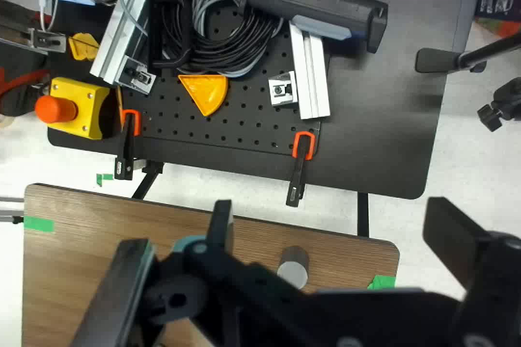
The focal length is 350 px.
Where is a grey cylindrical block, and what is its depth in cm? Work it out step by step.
Pixel: (293, 270)
Endpoints: (279, 262), (308, 270)
Size in pixels = √((308 - 279)² + (270 - 262)²) = 30 px
True size ≈ 4.2 cm
Distance from the camera = focal length · true size / size in pixels = 350 · 4.2 / 30 = 49.0 cm
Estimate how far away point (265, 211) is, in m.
1.272
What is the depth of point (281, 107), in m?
0.518
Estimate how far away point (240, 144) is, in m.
0.535
